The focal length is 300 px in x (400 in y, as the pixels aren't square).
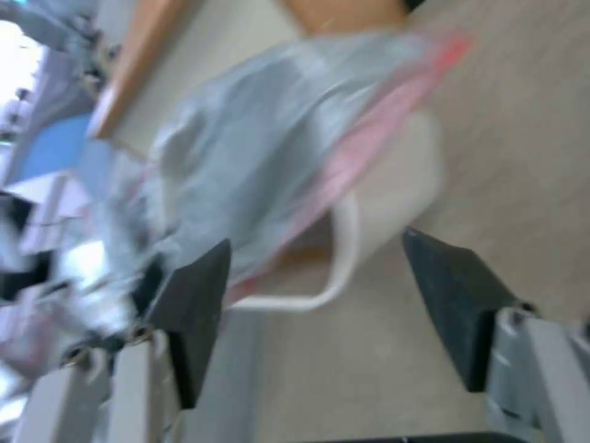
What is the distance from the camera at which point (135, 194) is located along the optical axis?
90.1 cm

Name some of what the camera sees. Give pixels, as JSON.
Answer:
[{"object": "garbage bag", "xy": [276, 142]}]

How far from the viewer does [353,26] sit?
0.45 meters
